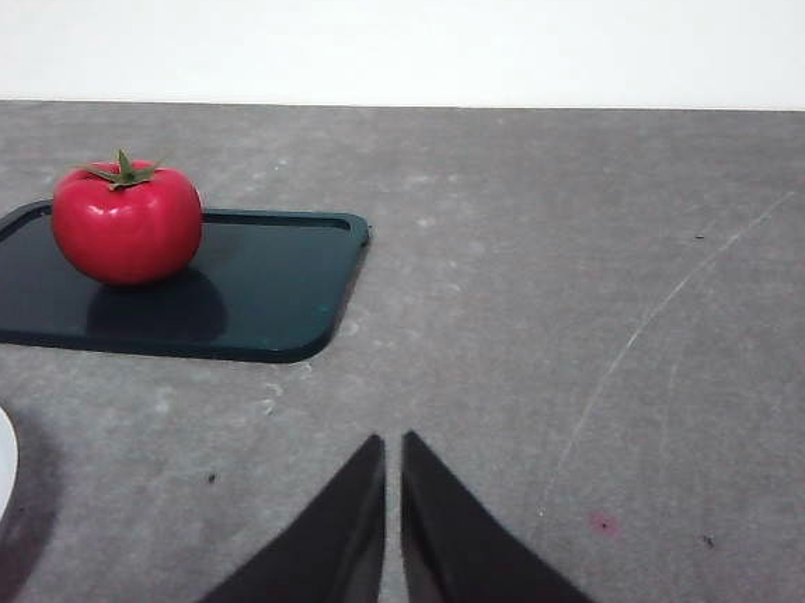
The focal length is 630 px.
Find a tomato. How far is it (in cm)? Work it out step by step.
Pixel: (124, 216)
Opposite edges: (126, 157), (126, 283)
Size in the image = 283 − 157 = 126 px
Physical size ≈ 7.6 cm
Distance = focal length × physical size / size in the image = 630 × 7.6 / 126 = 38.0 cm
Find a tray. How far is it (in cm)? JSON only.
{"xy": [264, 286], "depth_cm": 38.7}
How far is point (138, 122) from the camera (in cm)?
67.3
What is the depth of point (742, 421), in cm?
28.8
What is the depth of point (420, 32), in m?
0.654
